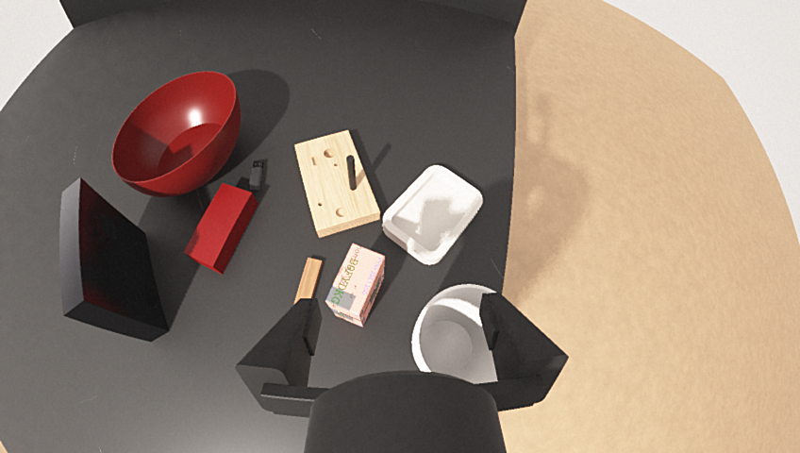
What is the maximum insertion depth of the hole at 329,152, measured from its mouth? ~8mm
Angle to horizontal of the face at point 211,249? ~0°
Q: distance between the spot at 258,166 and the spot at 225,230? ~93mm
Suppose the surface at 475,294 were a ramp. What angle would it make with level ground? ~88°
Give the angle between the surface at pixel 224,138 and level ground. ~85°
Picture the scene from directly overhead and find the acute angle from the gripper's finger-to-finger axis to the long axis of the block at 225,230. ~71°
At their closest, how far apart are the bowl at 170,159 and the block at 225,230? ~17mm
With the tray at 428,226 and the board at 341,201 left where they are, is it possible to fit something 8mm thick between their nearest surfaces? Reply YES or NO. NO
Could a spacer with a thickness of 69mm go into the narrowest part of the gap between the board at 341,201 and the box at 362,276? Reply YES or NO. NO
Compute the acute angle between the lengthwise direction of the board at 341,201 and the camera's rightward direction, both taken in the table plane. ~69°
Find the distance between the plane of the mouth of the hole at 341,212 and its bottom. ~4mm
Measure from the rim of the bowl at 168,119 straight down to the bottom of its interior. ~69mm
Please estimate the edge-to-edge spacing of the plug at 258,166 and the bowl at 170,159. ~29mm
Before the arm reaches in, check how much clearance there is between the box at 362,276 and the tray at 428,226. ~37mm
